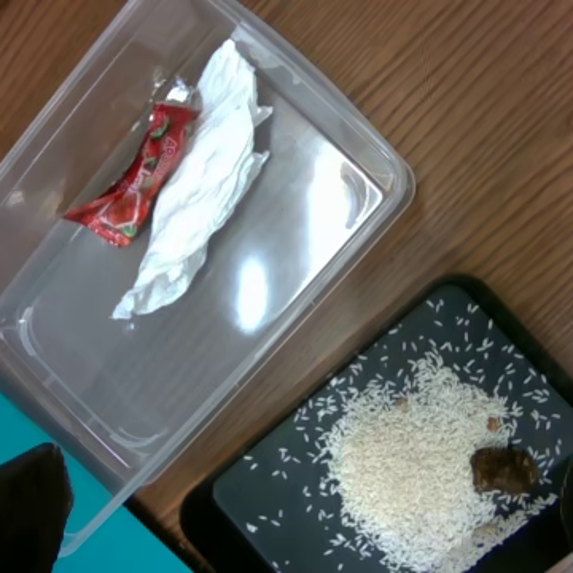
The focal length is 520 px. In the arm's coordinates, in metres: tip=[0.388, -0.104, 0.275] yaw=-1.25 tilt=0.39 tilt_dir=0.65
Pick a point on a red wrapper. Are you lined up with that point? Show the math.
Red wrapper: pixel (115, 215)
Where the gripper would land: (366, 308)
Offset right in the picture ≈ -0.181 m
Offset up in the picture ≈ 0.065 m
Picture right, in the arm's axes = (cos(yaw), sin(yaw)) = (cos(-1.25), sin(-1.25)) = (0.315, -0.949)
Picture up, in the arm's axes = (-sin(yaw), cos(yaw)) = (0.949, 0.315)
Move = offset right · picture right + offset up · picture up = -0.181 · (0.315, -0.949) + 0.065 · (0.949, 0.315) = (0.005, 0.192) m
Goal = tip + move = (0.388, -0.104) + (0.005, 0.192) = (0.393, 0.088) m
Distance to move = √(0.005² + 0.192²) = 0.192 m
Lined up (within 0.02 m)? 0.192 ≥ 0.02, so no
